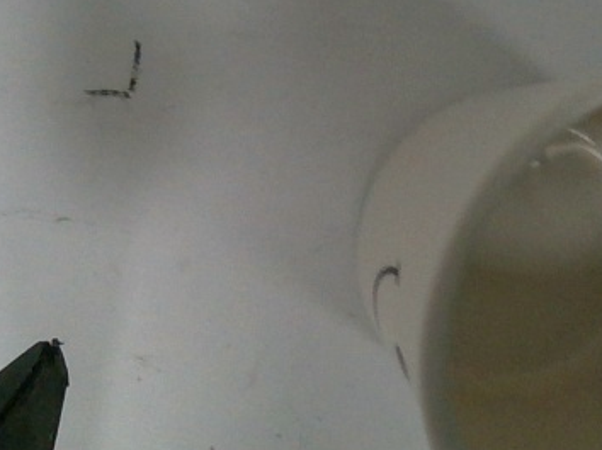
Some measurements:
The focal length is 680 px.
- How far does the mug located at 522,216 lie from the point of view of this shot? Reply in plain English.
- 18.8 centimetres or so.
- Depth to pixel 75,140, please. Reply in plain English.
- 17.9 centimetres.
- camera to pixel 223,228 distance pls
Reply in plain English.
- Estimated at 18.5 centimetres.
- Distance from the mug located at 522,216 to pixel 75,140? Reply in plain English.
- approx 12.3 centimetres
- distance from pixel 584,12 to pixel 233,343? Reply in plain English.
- Close to 13.3 centimetres.
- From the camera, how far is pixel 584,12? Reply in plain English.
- About 18.7 centimetres from the camera.
